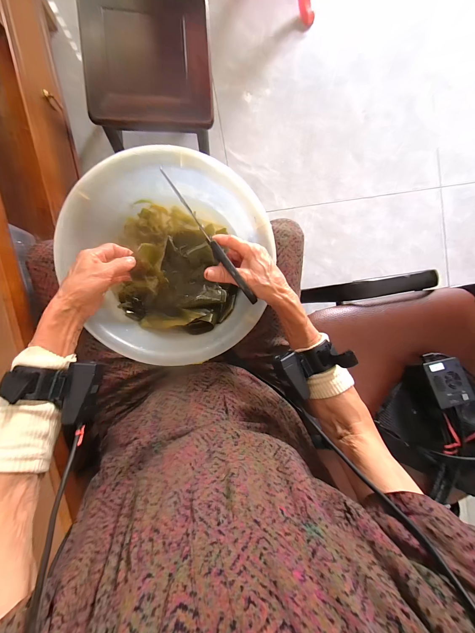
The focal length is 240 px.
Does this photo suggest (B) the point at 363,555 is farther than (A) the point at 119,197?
No

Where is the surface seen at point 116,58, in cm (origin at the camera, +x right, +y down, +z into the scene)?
(-26.1, -55.7, 52.5)

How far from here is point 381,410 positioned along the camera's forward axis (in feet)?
1.50

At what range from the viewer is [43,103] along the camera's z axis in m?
0.57

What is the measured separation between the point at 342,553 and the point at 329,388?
0.577 ft

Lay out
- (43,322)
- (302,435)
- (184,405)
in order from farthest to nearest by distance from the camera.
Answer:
(302,435) > (184,405) > (43,322)

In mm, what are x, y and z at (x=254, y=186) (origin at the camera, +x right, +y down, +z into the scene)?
(59, -448, 836)

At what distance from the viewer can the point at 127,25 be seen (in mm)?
529

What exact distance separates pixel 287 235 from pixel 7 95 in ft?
2.05

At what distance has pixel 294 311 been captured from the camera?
0.33m

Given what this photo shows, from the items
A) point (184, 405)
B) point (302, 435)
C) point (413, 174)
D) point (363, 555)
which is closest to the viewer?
point (363, 555)

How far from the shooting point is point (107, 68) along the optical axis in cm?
52.2

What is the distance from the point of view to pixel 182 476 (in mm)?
253

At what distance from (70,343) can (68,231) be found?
164mm

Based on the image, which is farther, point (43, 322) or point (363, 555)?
point (43, 322)

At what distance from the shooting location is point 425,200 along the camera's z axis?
3.023 ft

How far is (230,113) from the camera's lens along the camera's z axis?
81.7cm

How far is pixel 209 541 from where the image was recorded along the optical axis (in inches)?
7.62

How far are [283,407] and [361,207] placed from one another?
32.43 inches

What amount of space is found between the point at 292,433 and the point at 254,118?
38.21 inches

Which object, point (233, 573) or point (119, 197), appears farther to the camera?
point (119, 197)

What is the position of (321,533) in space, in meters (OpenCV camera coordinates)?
(0.069, 0.178, 0.200)

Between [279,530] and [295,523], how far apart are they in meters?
0.02
